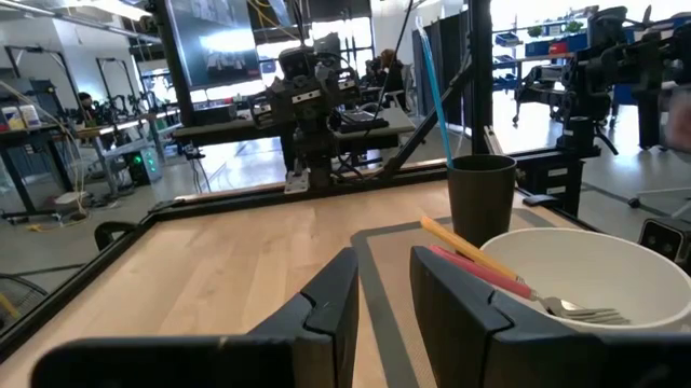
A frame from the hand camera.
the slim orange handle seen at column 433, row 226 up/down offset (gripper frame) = down: 73mm
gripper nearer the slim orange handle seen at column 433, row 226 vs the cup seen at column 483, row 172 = the slim orange handle
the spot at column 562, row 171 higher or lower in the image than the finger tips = higher
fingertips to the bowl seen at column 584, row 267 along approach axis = 199mm
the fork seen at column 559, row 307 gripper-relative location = right: 181mm; down: 146mm; forward: 165mm
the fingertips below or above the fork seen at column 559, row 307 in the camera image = above
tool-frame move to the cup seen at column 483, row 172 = right: 131mm; down: 46mm; forward: 258mm
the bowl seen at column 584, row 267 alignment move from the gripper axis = right: 220mm; down: 125mm
